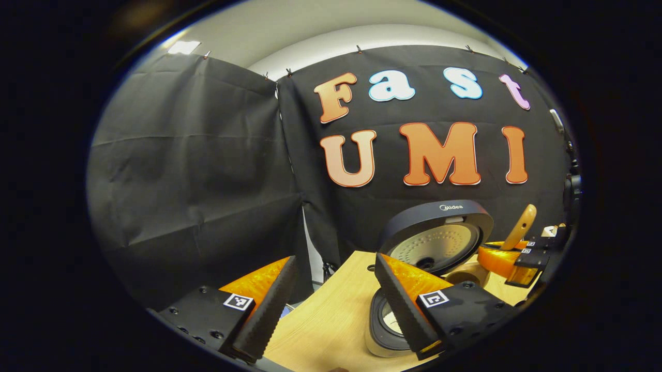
Seen from the camera, the spot at pixel (319,183) lies further off than the spot at pixel (194,138) by about 20.8 inches.
The spot at pixel (284,188) sits 35.6 inches from the camera.
In the real scene, the spot at pixel (374,228) and the spot at pixel (296,299) are separated by 33.6 inches, point to point.
The distance from the camera to the spot at pixel (269,270) is 4.2 inches.
